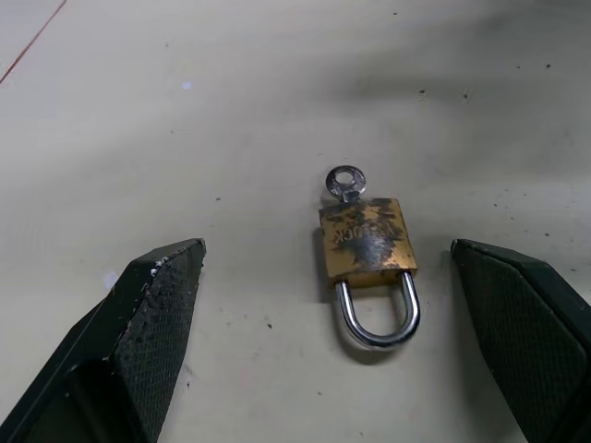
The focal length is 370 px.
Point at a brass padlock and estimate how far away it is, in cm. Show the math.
Position in the image: (367, 249)
Edges: (327, 267), (410, 245)
Span in the image = √((410 - 327)² + (267 - 245)²) = 86 px
Actual span ≈ 2.2 cm
Distance from the camera = focal length · actual span / span in the image = 370 · 2.2 / 86 = 9.5 cm
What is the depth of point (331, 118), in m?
0.13
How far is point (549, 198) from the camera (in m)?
0.10
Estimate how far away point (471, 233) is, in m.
0.10
